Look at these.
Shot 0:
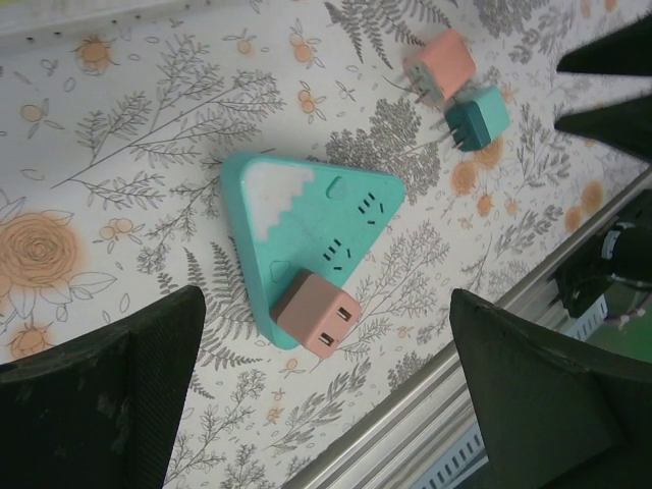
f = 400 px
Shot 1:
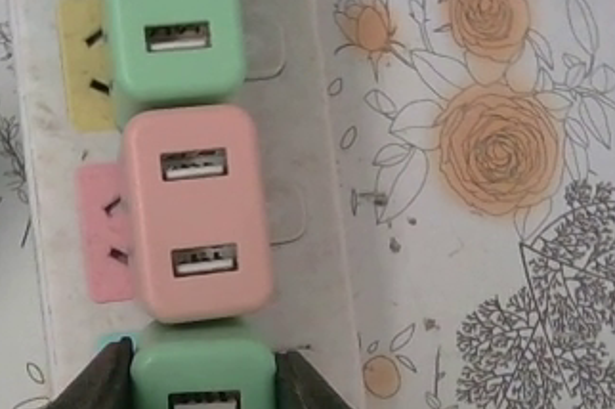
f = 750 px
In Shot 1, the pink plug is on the left.
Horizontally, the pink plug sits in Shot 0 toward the right.
